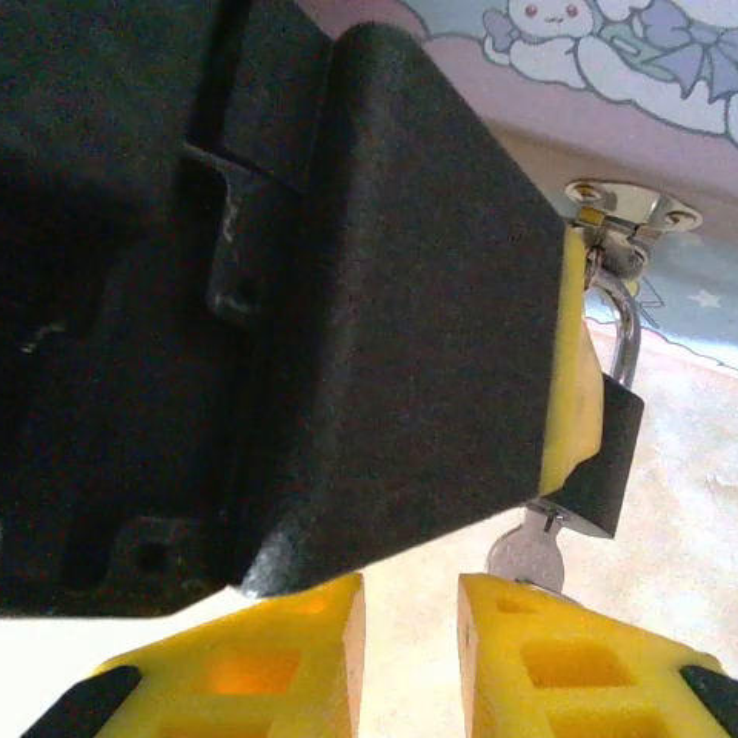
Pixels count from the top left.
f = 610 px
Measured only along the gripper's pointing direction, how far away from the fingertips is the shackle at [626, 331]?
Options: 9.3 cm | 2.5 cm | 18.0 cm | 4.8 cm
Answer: 4.8 cm
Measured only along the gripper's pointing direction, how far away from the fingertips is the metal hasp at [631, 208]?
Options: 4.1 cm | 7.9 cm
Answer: 4.1 cm
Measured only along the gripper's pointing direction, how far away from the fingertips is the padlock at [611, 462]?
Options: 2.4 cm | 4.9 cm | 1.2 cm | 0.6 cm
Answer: 2.4 cm
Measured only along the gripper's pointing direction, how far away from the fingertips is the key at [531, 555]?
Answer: 1.6 cm
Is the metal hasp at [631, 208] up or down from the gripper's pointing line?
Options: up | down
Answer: up
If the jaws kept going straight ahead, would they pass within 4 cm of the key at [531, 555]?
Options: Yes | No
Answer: Yes
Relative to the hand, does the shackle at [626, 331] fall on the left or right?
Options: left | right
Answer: right
